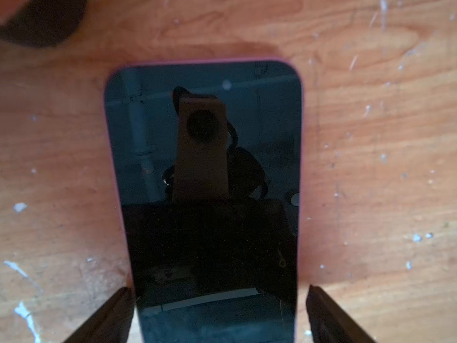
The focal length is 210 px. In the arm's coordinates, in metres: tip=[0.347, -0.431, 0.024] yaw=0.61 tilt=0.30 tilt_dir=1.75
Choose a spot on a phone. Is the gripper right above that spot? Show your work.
Phone: pixel (173, 122)
Where the gripper would land: (217, 297)
Error right in the image ≈ -0.016 m
Error up in the image ≈ 0.073 m
Image right, in the arm's axes = (cos(yaw), sin(yaw)) = (cos(0.61), sin(0.61)) = (0.820, 0.573)
Image up, in the arm's axes = (-sin(yaw), cos(yaw)) = (-0.573, 0.820)
Move = error right × image right + error up × image up = -0.016 × (0.820, 0.573) + 0.073 × (-0.573, 0.820) = (-0.055, 0.051) m
New position = tip + move = (0.347, -0.431) + (-0.055, 0.051) = (0.292, -0.380) m
Distance to move = √((-0.055)² + 0.051²) = 0.075 m
Lined up (within 0.02 m)? 0.075 ≥ 0.02, so no
